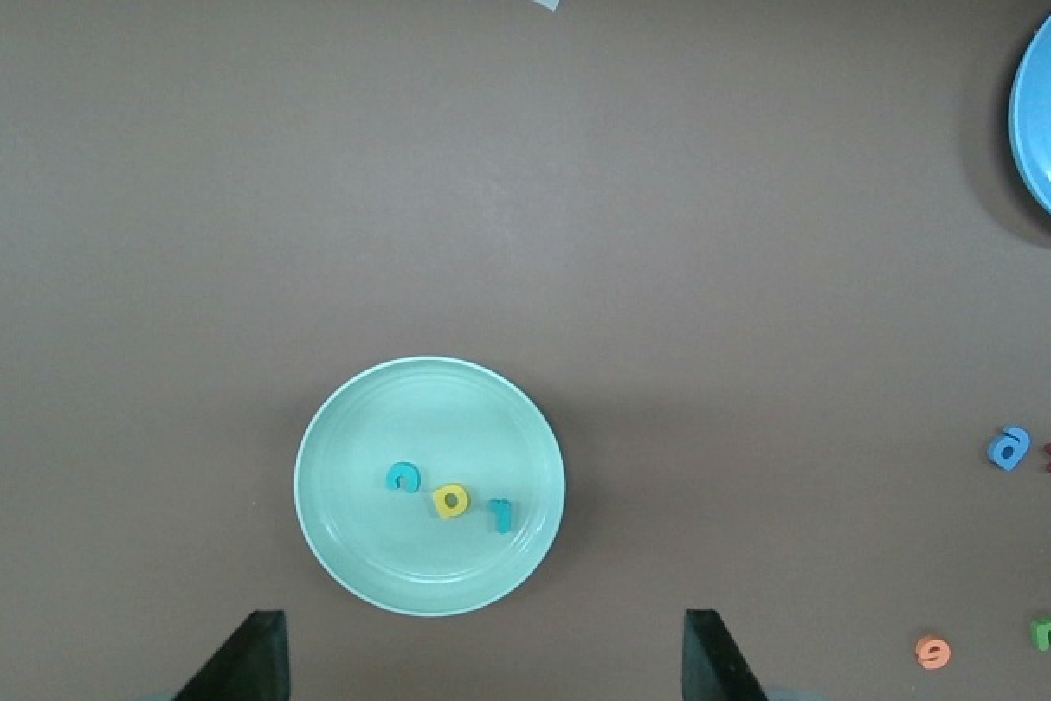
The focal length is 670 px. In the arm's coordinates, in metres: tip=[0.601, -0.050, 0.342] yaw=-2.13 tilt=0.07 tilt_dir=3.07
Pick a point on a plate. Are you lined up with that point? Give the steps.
Plate: at (445, 416)
Spot straight below the gripper: (500, 389)
Error right in the image: about -0.042 m
Error up in the image: about -0.022 m
Image right, in the arm's axes = (cos(yaw), sin(yaw)) = (cos(-2.13), sin(-2.13)) = (-0.531, -0.848)
Image up, in the arm's axes = (-sin(yaw), cos(yaw)) = (0.848, -0.531)
Move = error right * image right + error up * image up = -0.042 * (-0.531, -0.848) + (-0.022) * (0.848, -0.531) = (0.004, 0.047) m
Goal = tip + move = (0.601, -0.050) + (0.004, 0.047) = (0.605, -0.003) m
Distance to move = sqrt(0.004^2 + 0.047^2) = 0.047 m
Lined up (within 0.02 m)? 0.047 >= 0.02, so no
